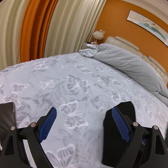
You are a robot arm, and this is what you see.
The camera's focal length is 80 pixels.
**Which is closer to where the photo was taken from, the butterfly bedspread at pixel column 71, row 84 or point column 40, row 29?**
The butterfly bedspread at pixel column 71, row 84.

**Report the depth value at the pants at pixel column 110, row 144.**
Around 19.2 centimeters.

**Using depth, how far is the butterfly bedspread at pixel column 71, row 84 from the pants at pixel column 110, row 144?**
Around 32.2 centimeters.

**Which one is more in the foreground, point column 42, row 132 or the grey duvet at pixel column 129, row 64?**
Point column 42, row 132.

